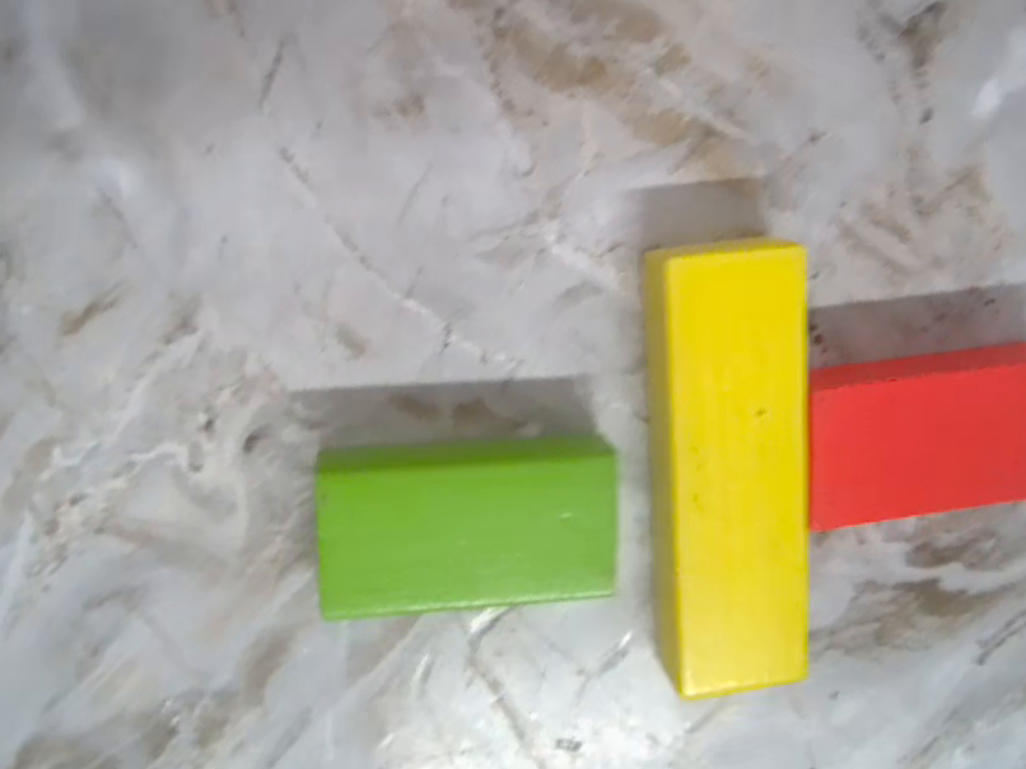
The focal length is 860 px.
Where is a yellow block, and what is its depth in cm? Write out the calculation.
Location: (731, 331)
Endpoints: (724, 243), (737, 691)
Apparent size = sqrt((737 - 724)**2 + (691 - 243)**2) = 448 px
Physical size ~ 9.0 cm
Depth = focal length * physical size / apparent size = 860 * 9.0 / 448 = 17.3 cm
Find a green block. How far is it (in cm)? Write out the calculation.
Location: (476, 522)
Endpoints: (319, 535), (616, 518)
Apparent size = sqrt((616 - 319)**2 + (535 - 518)**2) = 297 px
Physical size ~ 5.9 cm
Depth = focal length * physical size / apparent size = 860 * 5.9 / 297 = 17.1 cm
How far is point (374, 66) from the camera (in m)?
0.164
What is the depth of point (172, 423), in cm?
17.1
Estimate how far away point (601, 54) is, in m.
0.170
